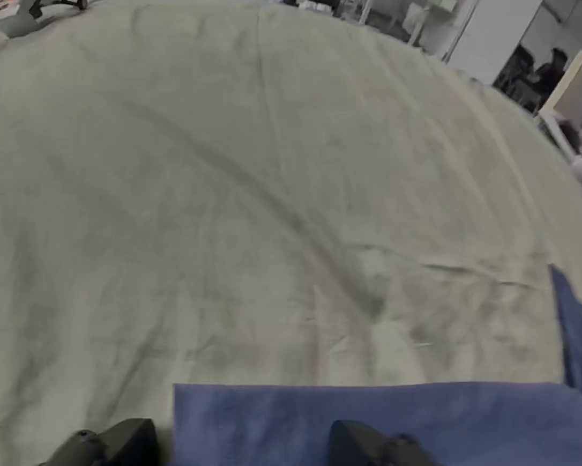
shallower of the surface at (87, 444) and the surface at (375, 122)	surface at (87, 444)
the surface at (106, 439) ↔ the surface at (64, 377) distance (cm)	3.0
the surface at (64, 377) z distance from camera (cm)	8.2
less depth (the surface at (105, 134) vs the surface at (361, 78))	surface at (105, 134)
line length the surface at (375, 122) to the surface at (361, 78) (cm)	12.0
sensor-to-surface at (106, 439) distance (cm)	7.3
